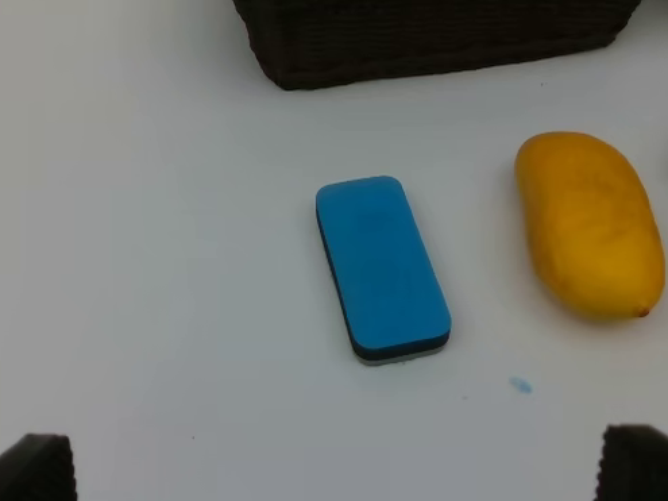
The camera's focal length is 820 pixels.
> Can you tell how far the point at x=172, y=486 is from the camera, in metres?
0.368 m, roughly.
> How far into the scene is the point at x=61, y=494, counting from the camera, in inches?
4.1 in.
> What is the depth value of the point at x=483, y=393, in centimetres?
I'd say 39.3 cm.
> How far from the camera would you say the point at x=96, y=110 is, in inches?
About 20.1 in from the camera.
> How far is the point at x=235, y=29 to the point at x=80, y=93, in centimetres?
About 11.3 cm, straight-line.
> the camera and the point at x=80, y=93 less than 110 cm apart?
yes
